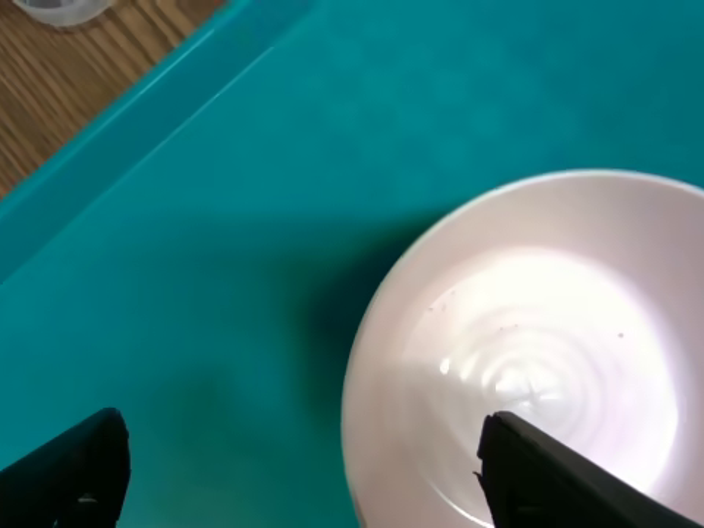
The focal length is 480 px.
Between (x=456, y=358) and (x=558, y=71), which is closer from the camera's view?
(x=456, y=358)

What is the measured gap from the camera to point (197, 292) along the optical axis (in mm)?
163

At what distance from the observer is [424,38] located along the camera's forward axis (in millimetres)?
176

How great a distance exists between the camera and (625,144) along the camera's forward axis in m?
0.173

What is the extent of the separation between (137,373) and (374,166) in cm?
11.1

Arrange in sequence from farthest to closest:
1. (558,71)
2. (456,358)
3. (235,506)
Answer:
(558,71) → (235,506) → (456,358)

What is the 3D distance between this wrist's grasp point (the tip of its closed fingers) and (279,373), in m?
0.068

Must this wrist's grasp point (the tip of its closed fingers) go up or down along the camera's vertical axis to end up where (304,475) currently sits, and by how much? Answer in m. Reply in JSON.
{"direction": "down", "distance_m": 0.036}

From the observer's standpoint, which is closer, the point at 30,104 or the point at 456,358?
the point at 456,358

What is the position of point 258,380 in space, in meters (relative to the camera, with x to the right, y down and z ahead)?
(-0.032, 0.040, 0.160)

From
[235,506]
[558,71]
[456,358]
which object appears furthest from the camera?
[558,71]

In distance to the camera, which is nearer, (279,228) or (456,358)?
(456,358)

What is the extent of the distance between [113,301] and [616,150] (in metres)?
0.183

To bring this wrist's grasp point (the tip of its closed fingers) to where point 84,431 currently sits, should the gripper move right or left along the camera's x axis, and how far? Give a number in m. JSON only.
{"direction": "left", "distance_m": 0.035}

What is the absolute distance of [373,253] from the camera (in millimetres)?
166

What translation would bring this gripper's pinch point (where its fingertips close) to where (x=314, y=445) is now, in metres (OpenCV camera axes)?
(-0.003, 0.026, 0.064)

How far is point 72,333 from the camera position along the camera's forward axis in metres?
0.160

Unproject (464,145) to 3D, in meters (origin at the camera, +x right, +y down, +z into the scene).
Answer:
(0.039, -0.042, 0.172)

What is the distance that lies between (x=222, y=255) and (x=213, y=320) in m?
0.023

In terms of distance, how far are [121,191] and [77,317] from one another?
0.158ft

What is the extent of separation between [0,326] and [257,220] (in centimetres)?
10.1

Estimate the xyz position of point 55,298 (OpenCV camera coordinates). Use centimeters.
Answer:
(-10.7, 1.3, 16.1)

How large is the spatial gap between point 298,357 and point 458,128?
0.098 m

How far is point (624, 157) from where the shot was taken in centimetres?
17.2

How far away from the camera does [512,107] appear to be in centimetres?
17.4

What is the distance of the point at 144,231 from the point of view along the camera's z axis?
164 mm

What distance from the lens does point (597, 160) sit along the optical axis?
0.172 metres
